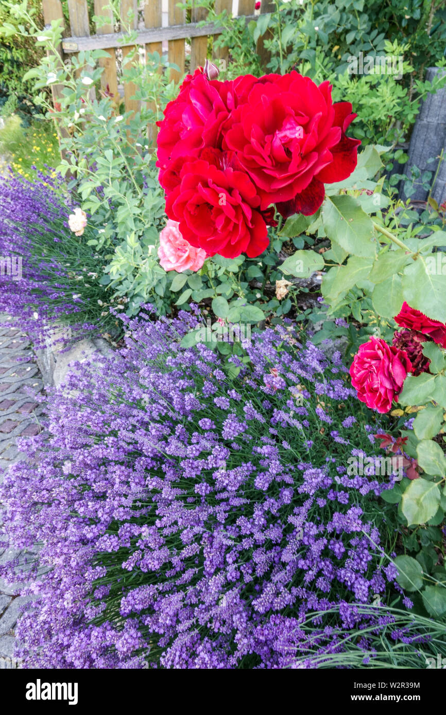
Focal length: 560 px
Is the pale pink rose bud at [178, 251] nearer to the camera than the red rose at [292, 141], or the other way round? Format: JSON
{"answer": "red rose"}

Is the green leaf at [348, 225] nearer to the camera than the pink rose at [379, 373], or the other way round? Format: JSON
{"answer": "green leaf"}

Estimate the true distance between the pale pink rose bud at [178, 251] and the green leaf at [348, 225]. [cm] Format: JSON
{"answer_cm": 33.0}

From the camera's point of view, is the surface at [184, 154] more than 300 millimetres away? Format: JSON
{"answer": true}

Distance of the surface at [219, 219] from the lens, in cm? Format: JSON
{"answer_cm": 43.9}

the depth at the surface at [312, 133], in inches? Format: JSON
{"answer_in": 16.5}

